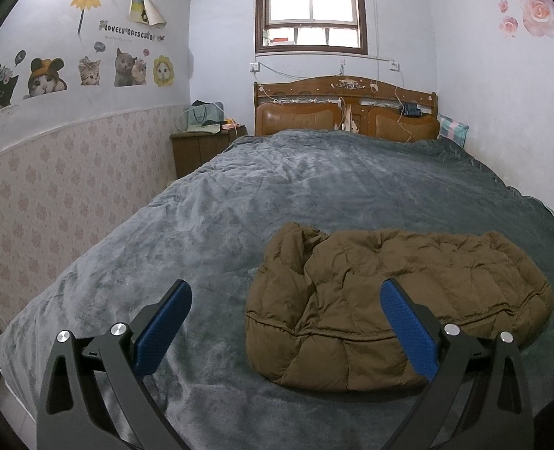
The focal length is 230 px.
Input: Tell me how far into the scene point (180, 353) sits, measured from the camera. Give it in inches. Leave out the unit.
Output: 9.8
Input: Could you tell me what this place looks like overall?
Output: It's a bedroom with a large bed covered in dark grey fabric, and a piece of brown fabric is lying on top. Behind the bed are a carved wooden headboard and a window, with a small dark cabinet to the left. The walls are pale, and the left one has animal and flower stickers above a patterned lower section.
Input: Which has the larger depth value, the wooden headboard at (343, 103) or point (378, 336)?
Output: wooden headboard at (343, 103)
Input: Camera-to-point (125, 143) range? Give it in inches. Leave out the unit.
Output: 50.4
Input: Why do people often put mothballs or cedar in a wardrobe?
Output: To keep moths off clothes
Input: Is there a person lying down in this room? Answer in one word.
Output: No
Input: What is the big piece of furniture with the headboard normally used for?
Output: Sleeping and resting
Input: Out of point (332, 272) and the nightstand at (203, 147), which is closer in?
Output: point (332, 272)
